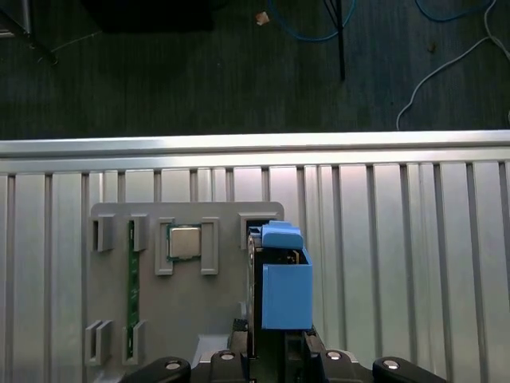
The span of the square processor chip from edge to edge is 3.3 centimetres.
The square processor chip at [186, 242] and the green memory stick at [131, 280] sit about 6.4 centimetres from each other.
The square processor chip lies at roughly 32.3 centimetres from the camera.
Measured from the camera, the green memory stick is 30.7 centimetres away.
